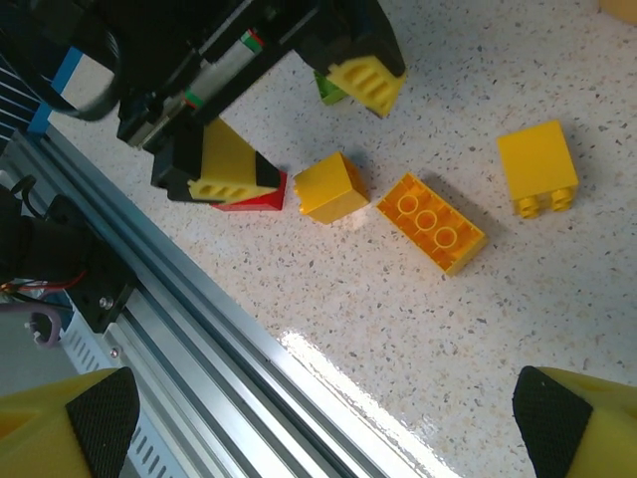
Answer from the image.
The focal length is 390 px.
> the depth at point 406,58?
293 mm
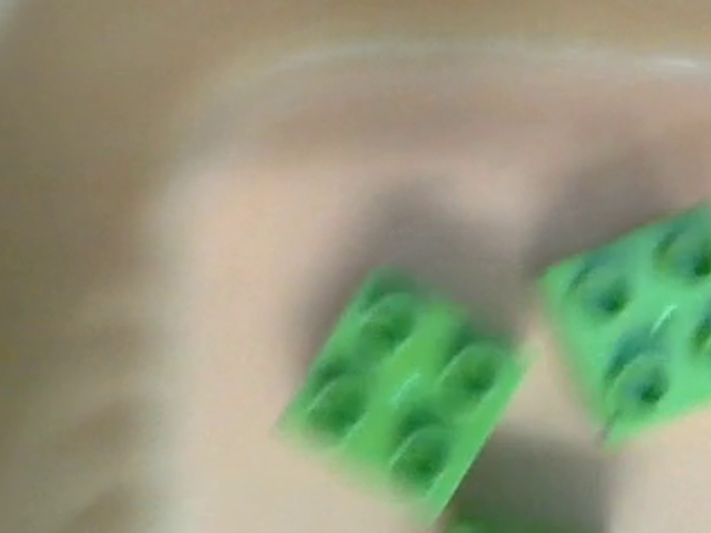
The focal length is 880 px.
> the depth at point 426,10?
151 mm
